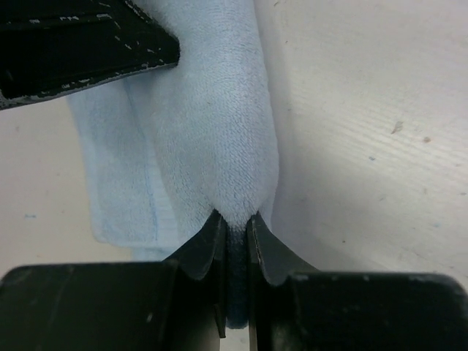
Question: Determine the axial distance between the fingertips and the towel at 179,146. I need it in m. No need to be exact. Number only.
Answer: 0.03

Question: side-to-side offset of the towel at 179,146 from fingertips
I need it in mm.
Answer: left by 30

